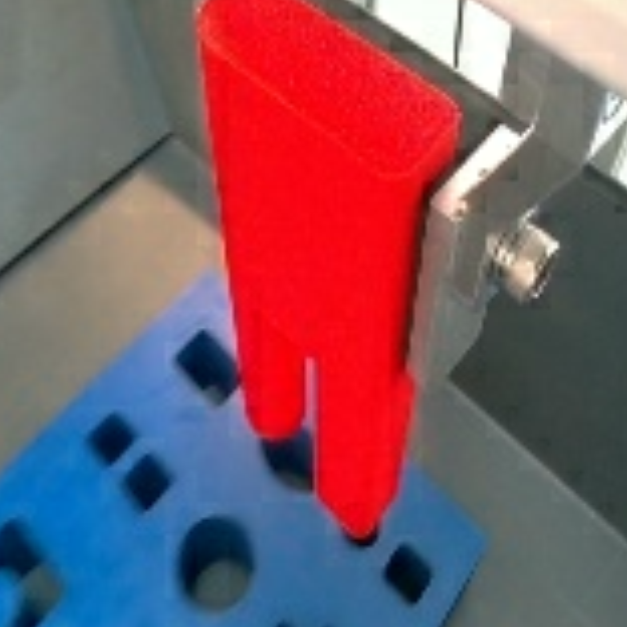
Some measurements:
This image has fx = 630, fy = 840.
Q: In three-dimensional space, how far apart are the spot at column 202, row 331 and the spot at column 6, row 512? Give it in inches. Roughly is fine. Say it as you would aloud.
A: six inches
Q: How far would I have to move to get from the spot at column 126, row 560 to the spot at column 407, row 343 in a straight line? Give it in inches. Roughly is fine. Say it as you would aloud.
A: ten inches
Q: Does the spot at column 50, row 86 lie beyond 27 inches of the camera? (Y/N)
A: N
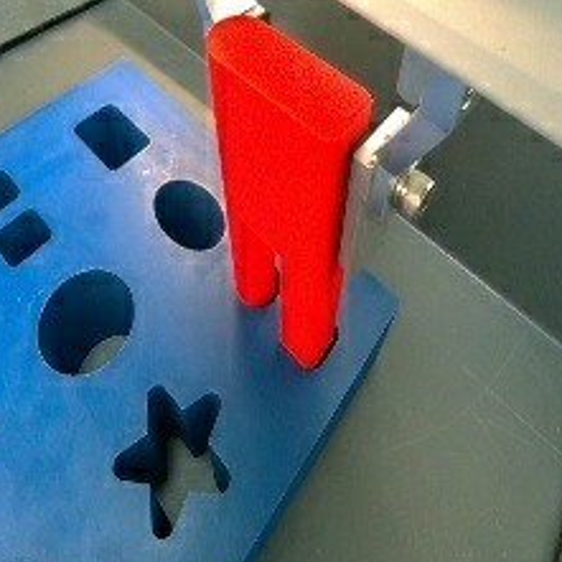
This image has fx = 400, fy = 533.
Q: In three-dimensional space, how far apart are the spot at column 461, row 54 and the spot at column 16, row 390? Give it in inches. Roughly is fine. Say it as you would aloud.
A: seven inches
Q: How far would I have to move to get from the spot at column 181, row 342 to the spot at column 268, row 273 in a straight line? Give it in inches. Roughly is fine. Say it as you would aloud.
A: two inches
Q: Does the spot at column 479, row 293 lie beyond 8 inches of the camera? (Y/N)
A: Y
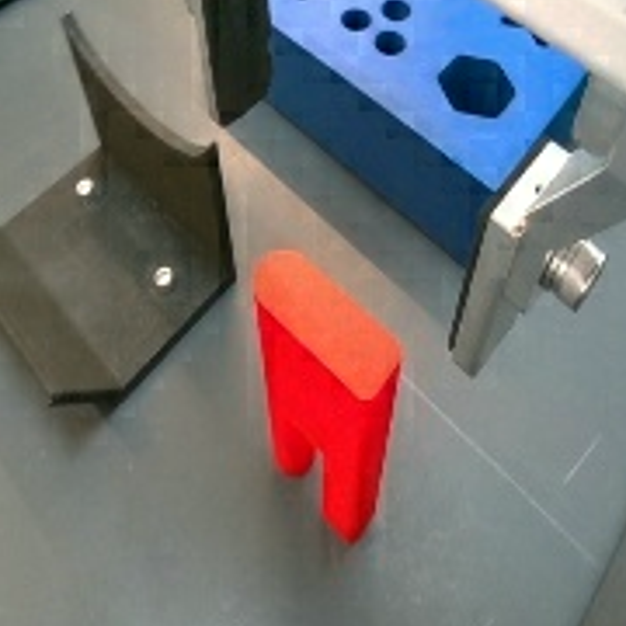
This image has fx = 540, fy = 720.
Q: In three-dimensional space, how far apart are the spot at column 297, row 172 and the spot at column 300, row 352? Give it in inches. Roughly is fine. Say it as you would aloud.
A: seven inches
Q: How far would I have to move to get from the spot at column 259, row 485 to the spot at column 568, row 453 in a straight line? Give it in inches. Roughly is fine. Say it as you would aloud.
A: six inches
Q: Does the spot at column 297, row 172 lie beyond 19 inches of the camera? (Y/N)
A: N
